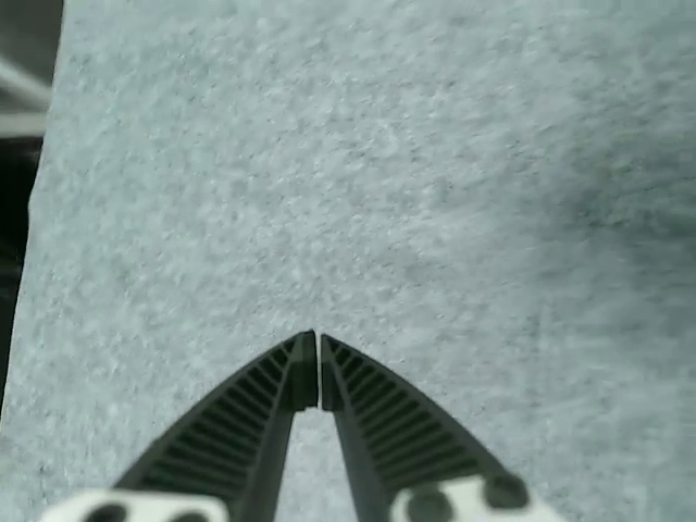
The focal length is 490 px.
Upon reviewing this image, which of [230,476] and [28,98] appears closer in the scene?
[230,476]

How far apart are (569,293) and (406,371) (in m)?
0.095

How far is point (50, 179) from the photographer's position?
0.383m

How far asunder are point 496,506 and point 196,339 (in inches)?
10.98

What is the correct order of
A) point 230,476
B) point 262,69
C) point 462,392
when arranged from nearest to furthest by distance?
1. point 230,476
2. point 462,392
3. point 262,69

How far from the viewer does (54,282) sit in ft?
1.220

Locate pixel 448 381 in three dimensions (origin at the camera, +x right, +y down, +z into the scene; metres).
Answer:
(0.055, 0.064, 0.265)

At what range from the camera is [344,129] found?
0.984 ft

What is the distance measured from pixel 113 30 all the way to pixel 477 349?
35.1cm

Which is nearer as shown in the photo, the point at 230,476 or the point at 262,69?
the point at 230,476

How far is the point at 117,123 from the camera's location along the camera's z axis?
36.5 centimetres

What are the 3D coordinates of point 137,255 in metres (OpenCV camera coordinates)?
(-0.147, -0.005, 0.348)

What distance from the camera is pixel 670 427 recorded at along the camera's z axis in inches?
9.00

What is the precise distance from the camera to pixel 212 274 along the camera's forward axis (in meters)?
0.324

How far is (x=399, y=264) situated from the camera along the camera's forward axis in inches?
11.03

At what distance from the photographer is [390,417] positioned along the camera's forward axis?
9.9cm

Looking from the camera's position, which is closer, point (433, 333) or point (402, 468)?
point (402, 468)

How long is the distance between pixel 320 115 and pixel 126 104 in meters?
0.158

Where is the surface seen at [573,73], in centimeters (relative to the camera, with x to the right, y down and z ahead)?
(11.8, -9.8, 25.6)

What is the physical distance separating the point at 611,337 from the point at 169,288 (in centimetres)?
26.8

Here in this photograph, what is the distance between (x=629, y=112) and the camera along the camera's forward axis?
0.807 ft

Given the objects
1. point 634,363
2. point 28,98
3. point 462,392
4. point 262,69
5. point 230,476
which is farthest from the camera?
point 28,98

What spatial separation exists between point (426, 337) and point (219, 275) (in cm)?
14.1
